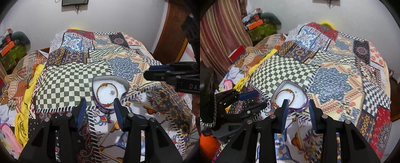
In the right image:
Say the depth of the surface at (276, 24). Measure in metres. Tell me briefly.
Its depth is about 1.234 m.

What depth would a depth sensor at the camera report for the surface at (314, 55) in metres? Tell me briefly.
About 0.367 m.

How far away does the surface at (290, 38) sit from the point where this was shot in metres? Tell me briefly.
Roughly 0.451 m.

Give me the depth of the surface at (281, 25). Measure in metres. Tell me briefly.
Its depth is about 1.237 m.

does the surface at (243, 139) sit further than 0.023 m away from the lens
Yes

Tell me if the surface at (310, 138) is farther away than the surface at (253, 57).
No

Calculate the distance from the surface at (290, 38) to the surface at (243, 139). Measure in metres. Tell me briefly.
Roughly 0.533 m in a straight line.

